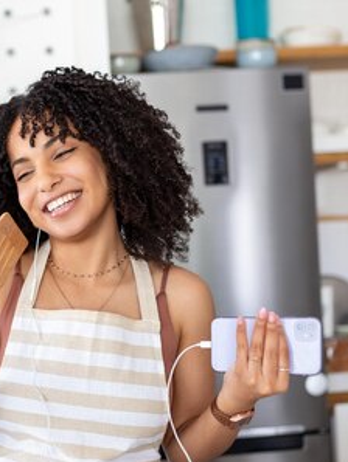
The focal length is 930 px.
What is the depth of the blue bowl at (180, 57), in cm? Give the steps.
Endpoints: (144, 59), (216, 55)
Real size ≈ 22.4 cm
Size in pixels = √((216 - 144)² + (59 - 55)²) = 72 px
Distance from the camera = focal length × real size / size in pixels = 930 × 22.4 / 72 = 289.3 cm
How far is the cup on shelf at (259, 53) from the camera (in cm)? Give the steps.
Endpoints: (236, 53), (277, 53)
Real size ≈ 13.0 cm
Size in pixels = 277 - 236 = 41 px
Distance from the camera = focal length × real size / size in pixels = 930 × 13.0 / 41 = 294.9 cm
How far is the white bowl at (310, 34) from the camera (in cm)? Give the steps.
Endpoints: (279, 36), (342, 36)
Real size ≈ 21.2 cm
Size in pixels = 342 - 279 = 63 px
Distance from the camera = focal length × real size / size in pixels = 930 × 21.2 / 63 = 313.0 cm
